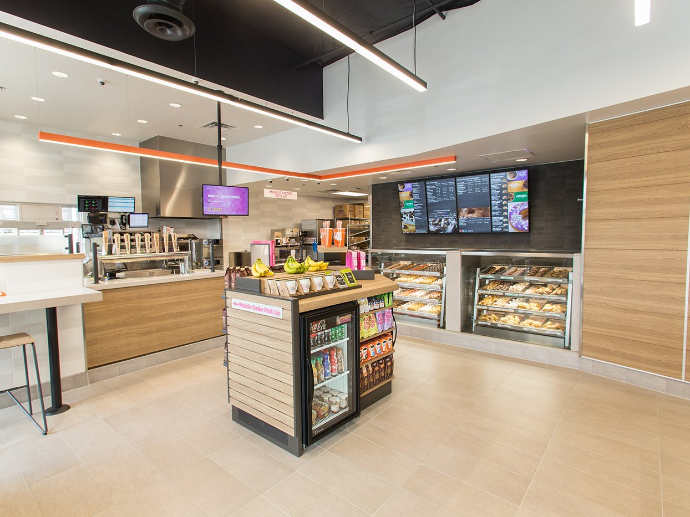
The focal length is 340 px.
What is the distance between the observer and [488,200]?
6.08 m

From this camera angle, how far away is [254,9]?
15.4 ft

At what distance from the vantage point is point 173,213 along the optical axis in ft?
25.6

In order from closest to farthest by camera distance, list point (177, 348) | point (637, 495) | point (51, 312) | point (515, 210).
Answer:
point (637, 495) → point (51, 312) → point (177, 348) → point (515, 210)

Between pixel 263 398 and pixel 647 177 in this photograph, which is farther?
pixel 647 177

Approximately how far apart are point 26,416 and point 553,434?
4.84 meters

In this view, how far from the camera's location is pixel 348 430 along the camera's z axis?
9.98 feet

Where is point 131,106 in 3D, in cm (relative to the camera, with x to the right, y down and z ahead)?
(-367, -261, 570)

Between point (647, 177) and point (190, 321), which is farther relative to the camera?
point (190, 321)

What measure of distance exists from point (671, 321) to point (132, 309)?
609 centimetres

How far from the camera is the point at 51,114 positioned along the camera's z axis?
5.94m

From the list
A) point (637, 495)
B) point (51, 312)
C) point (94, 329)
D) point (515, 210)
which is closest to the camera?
point (637, 495)

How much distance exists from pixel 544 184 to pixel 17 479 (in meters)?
7.09

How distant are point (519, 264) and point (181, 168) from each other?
24.3 ft

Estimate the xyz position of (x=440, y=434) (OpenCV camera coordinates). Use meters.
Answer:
(0.81, 1.50, 2.97)

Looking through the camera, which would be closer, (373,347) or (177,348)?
(373,347)

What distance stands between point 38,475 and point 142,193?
6918 millimetres

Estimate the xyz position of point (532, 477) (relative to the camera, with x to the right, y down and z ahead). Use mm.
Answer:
(1295, 1524, 2451)

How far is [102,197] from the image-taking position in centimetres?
479

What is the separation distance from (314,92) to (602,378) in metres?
6.16

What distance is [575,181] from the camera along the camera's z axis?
5.54 metres

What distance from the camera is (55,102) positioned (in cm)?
539

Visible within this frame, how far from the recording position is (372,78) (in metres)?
5.73
